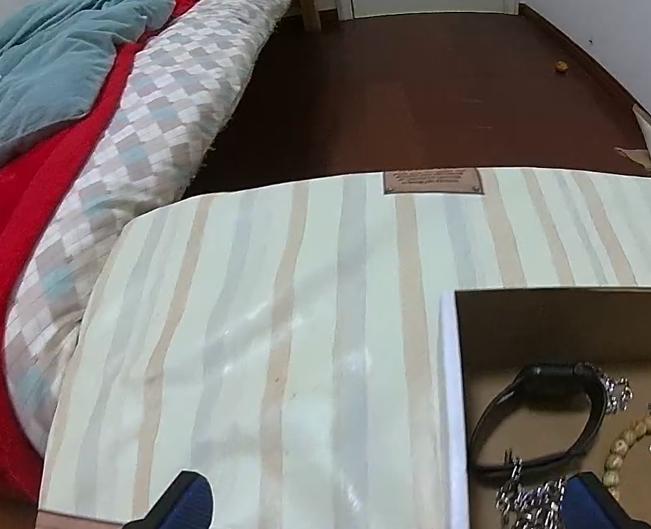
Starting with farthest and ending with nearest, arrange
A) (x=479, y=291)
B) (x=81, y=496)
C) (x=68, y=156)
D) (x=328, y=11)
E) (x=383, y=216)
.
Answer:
(x=328, y=11)
(x=68, y=156)
(x=383, y=216)
(x=81, y=496)
(x=479, y=291)

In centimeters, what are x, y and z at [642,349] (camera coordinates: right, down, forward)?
(17.2, 3.9, 18.2)

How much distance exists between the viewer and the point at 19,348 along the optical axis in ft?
0.872

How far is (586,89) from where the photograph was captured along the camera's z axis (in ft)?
4.094

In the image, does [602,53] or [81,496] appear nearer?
[81,496]

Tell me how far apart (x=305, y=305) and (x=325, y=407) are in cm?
6.9

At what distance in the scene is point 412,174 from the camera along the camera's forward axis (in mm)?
324

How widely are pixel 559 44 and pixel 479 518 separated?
1.984 metres

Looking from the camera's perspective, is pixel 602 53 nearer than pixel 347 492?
No

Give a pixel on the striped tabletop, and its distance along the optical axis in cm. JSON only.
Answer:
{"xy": [277, 330], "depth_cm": 25.3}

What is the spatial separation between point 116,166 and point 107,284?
15.7cm

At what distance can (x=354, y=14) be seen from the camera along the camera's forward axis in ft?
6.442

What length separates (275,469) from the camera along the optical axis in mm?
198

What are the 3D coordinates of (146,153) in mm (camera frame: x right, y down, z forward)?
(-199, -129, 434)

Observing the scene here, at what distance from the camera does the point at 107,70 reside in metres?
0.531

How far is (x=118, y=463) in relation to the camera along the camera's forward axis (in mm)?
216

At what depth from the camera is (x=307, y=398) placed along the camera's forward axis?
0.724ft

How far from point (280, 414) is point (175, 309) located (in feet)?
0.377
